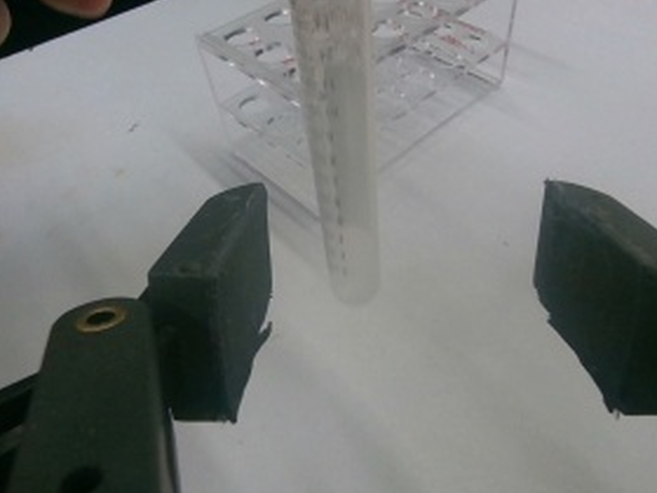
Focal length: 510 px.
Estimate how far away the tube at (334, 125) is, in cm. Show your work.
True size ≈ 1.5 cm
Edge pixels: (307, 127), (372, 123)
Size in pixels = √((372 − 307)² + (127 − 123)²) = 65 px
Depth = focal length × true size ÷ size in pixels = 510 × 1.5 ÷ 65 = 11.8 cm
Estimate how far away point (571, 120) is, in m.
0.295
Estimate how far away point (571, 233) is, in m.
0.092
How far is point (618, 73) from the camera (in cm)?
32.3
